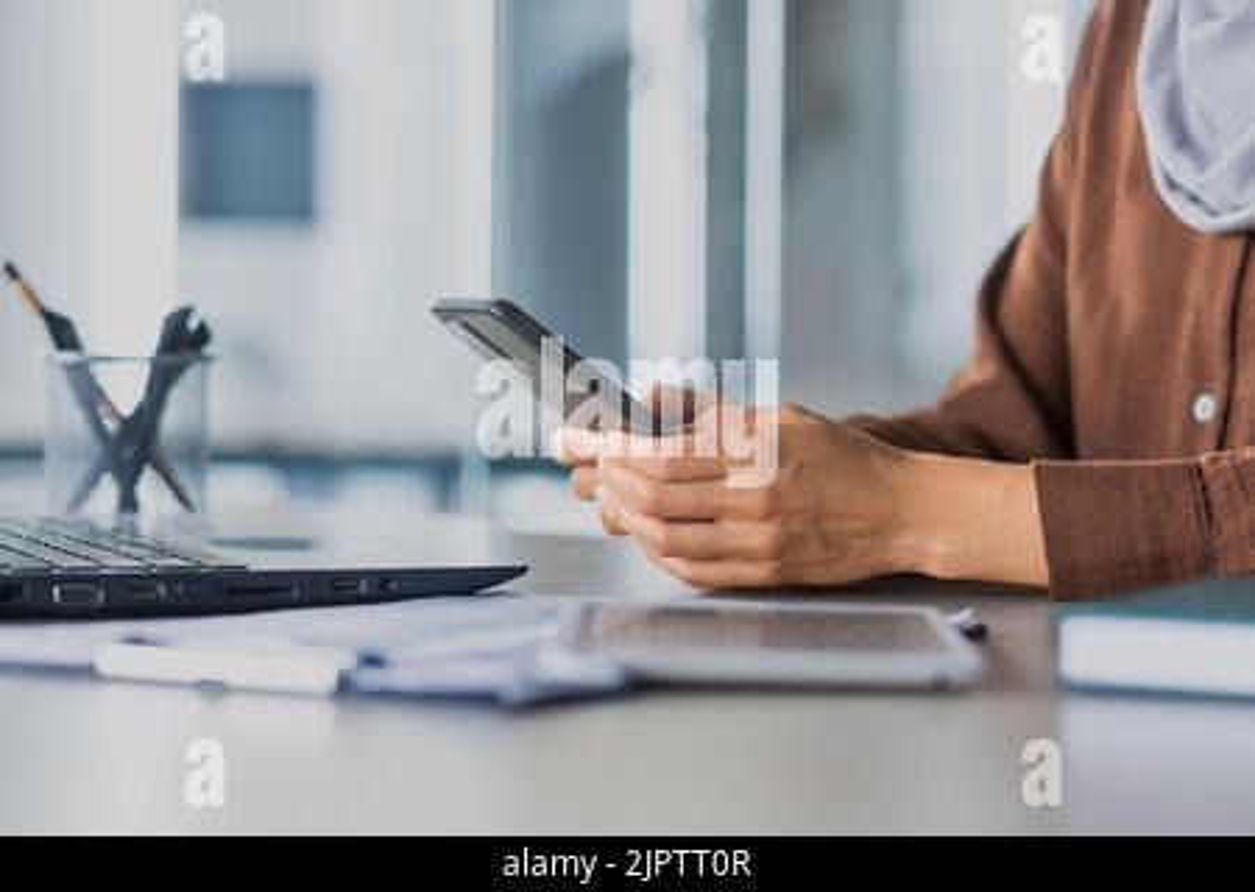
### How far back from the lens is the glass pen cup?
A. 5.44 m B. 3.55 m C. 1.52 m D. 2.32 m
C

### distance camera the smartphone @ (545, 366)
A. 0.90 m B. 1.31 m
B

### distance from the smartphone @ (545, 366) to the glass pen cup @ (126, 436)?
A. 0.06 m B. 0.31 m C. 0.14 m D. 0.68 m
B

### The surface at (854, 497) is how far from the camera?
A. 2.35 m B. 1.34 m
B

### In the actual world, the surface at (854, 497) is how far from the surface at (1150, 678)?
A. 0.54 m B. 0.31 m C. 0.17 m
B

